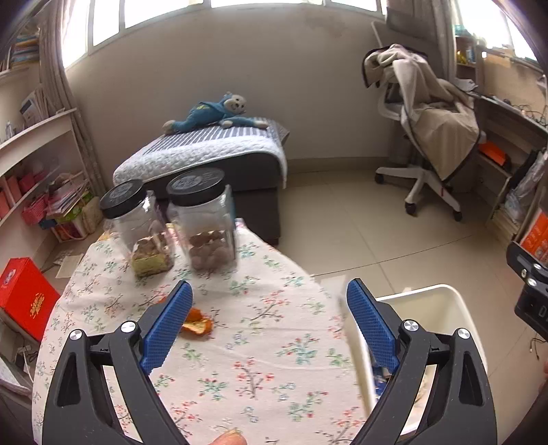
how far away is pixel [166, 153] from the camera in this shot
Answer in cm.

~56.0 centimetres

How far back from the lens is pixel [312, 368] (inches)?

~8.7 inches

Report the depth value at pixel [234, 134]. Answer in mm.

~617 millimetres

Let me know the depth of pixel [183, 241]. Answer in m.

~0.323 metres

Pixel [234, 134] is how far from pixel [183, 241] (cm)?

~43.2 centimetres

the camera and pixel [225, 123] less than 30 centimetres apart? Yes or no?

No

